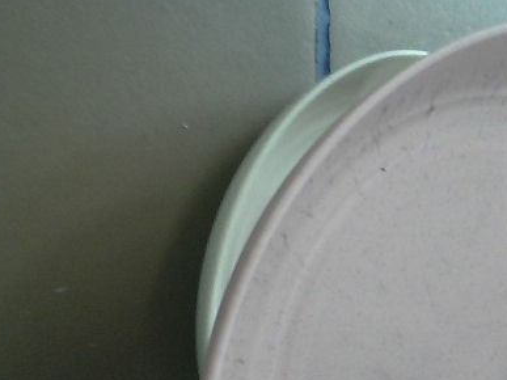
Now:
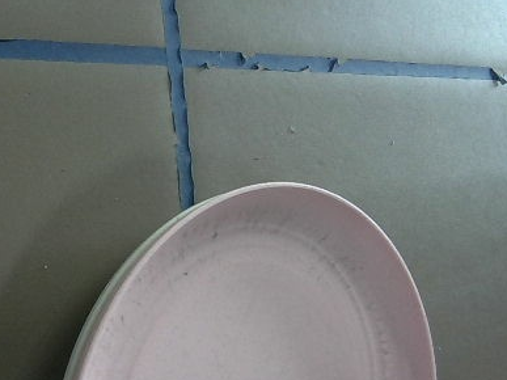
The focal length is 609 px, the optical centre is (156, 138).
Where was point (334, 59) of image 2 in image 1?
out of view
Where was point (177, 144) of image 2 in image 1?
[318, 2]
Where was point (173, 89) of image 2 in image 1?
out of view
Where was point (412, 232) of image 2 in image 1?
out of view
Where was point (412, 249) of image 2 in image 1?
out of view
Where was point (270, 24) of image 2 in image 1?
out of view
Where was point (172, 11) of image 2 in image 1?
out of view
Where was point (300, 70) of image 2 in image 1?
out of view
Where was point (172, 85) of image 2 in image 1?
out of view
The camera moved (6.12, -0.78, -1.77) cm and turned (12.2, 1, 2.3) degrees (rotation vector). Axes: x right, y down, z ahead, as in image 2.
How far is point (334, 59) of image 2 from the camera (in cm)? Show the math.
In image 1: out of view, so can't triangulate
Depth ≈ 39.7 cm
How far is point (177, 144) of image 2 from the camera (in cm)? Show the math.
In image 1: (318, 2)
Lens distortion: small
Corrected for the turn = (318, 2) rotated by (-12.2, -1, -2.3) degrees = (300, 128)
Parallax in x = 300 − 177 = 123 px
Pixels from centre = 300 − 156 = 144 px
Depth = (focal length × move right − pixels from centre × move ahead) / parallax = (609 × 6.12 − 144 × (-1.77)) / 123 = (3727.08 − (-254.88)) / 123 = 3981.96 / 123 = 32.4 cm
